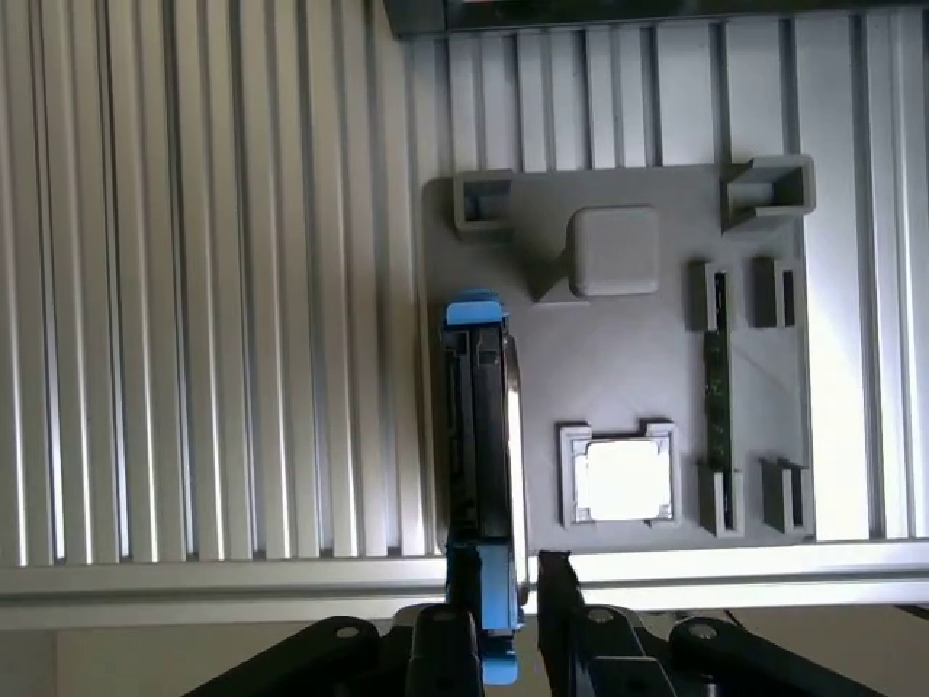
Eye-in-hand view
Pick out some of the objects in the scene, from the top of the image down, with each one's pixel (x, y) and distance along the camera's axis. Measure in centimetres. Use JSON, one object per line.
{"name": "gray plastic board", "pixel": [611, 365], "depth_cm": 31.6}
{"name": "silver CPU chip", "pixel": [630, 478], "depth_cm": 30.3}

